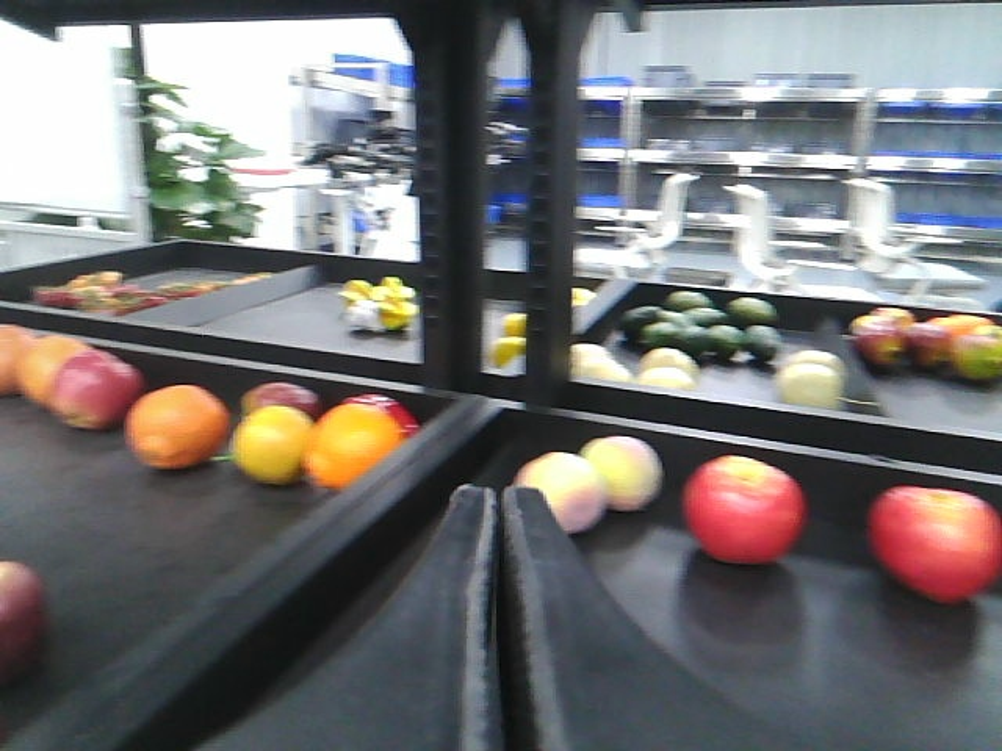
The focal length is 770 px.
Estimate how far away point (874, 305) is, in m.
1.420
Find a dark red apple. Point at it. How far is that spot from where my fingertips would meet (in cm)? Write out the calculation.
Where the fingertips would meet: pixel (498, 543), depth: about 12.0 cm
Dark red apple: pixel (96, 390), depth: about 92.5 cm
Forward = object depth - fingertip depth = 92.5 - 12.0 = 80.5 cm
Right of the fingertips: about -47.4 cm
Down from the fingertips: about 1.8 cm
Straight-line distance = sqrt(forward^2 + right^2 + down^2) = sqrt(80.5^2 + (-47.4)^2 + 1.8^2) = 93.4 cm
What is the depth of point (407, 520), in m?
0.664
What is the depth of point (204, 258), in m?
1.978
